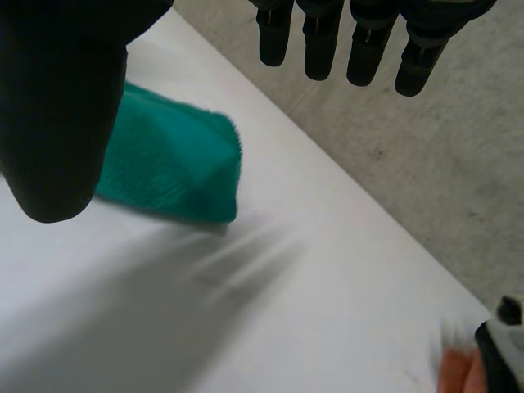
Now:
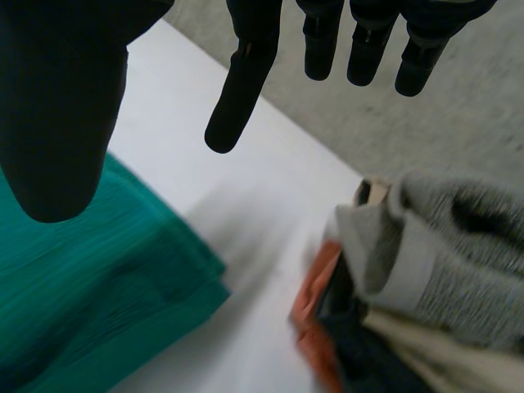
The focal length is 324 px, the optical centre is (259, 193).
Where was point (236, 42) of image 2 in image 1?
[343, 137]
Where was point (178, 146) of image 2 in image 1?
[312, 231]
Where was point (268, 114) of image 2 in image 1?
[369, 205]
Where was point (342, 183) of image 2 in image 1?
[442, 285]
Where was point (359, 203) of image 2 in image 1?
[508, 320]
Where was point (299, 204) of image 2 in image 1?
[413, 303]
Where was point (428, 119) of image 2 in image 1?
out of view
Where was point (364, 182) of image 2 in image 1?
[509, 298]
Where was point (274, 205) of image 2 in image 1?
[394, 301]
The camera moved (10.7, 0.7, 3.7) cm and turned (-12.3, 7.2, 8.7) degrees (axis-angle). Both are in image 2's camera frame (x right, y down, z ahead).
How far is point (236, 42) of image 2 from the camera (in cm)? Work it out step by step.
In image 1: (343, 137)
Lens distortion: small
Corrected for the turn = (343, 137) rotated by (12.3, -7.2, -8.7) degrees = (290, 54)
Disparity in x = 290 - 236 = 54 px
Pixels from centre = 290 - 259 = 31 px
Depth = (focal length * move right - pixels from centre * move ahead) / disparity = (324 * 10.7 - 31 * 3.7) / 54 = (3466.8 - 114.7) / 54 = 3352.1 / 54 = 62.1 cm
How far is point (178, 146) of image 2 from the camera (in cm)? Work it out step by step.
In image 1: (312, 231)
Lens distortion: small
Corrected for the turn = (312, 231) rotated by (12.3, -7.2, -8.7) degrees = (271, 156)
Disparity in x = 271 - 178 = 93 px
Pixels from centre = 271 - 259 = 12 px
Depth = (focal length * move right - pixels from centre * move ahead) / disparity = (324 * 10.7 - 12 * 3.7) / 93 = (3466.8 - 44.4) / 93 = 3422.4 / 93 = 36.8 cm
